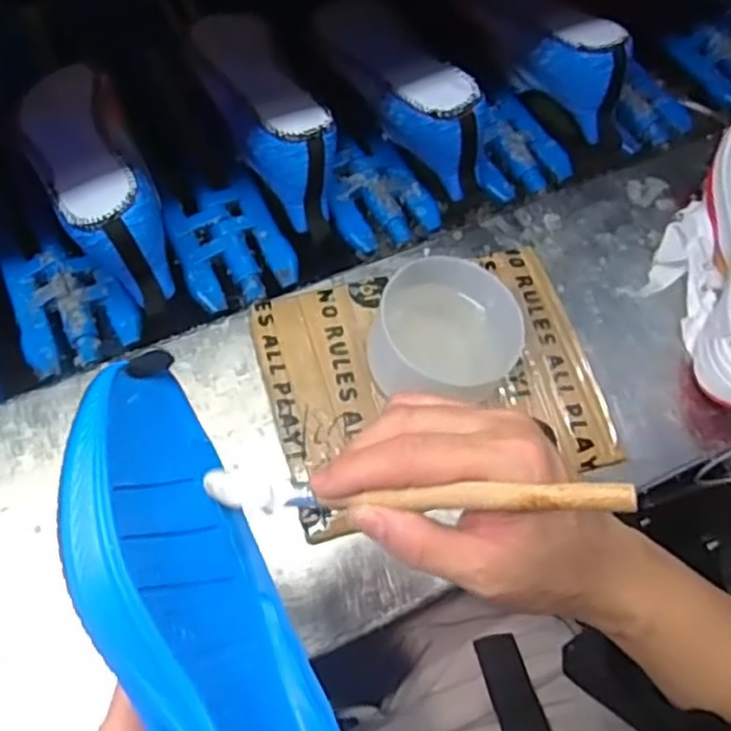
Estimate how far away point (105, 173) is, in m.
0.526
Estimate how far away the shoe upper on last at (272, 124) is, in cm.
60.4
